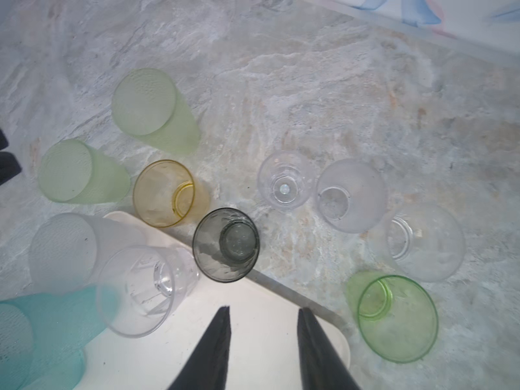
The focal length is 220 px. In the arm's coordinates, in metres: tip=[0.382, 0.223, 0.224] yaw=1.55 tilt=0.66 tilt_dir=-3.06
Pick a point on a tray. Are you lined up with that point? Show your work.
Tray: pixel (265, 337)
Going straight down, the gripper lands at: (275, 264)
Offset right in the picture ≈ -0.014 m
Offset up in the picture ≈ -0.085 m
Picture right, in the arm's axes = (cos(yaw), sin(yaw)) = (cos(1.55), sin(1.55)) = (0.021, 1.000)
Picture up, in the arm's axes = (-sin(yaw), cos(yaw)) = (-1.000, 0.021)
Move = offset right × picture right + offset up × picture up = -0.014 × (0.021, 1.000) + (-0.085) × (-1.000, 0.021) = (0.085, -0.016) m
Goal = tip + move = (0.382, 0.223) + (0.085, -0.016) = (0.467, 0.207) m
Length of the move = √(0.085² + (-0.016)²) = 0.086 m
Lined up (within 0.02 m)? 0.086 ≥ 0.02, so no
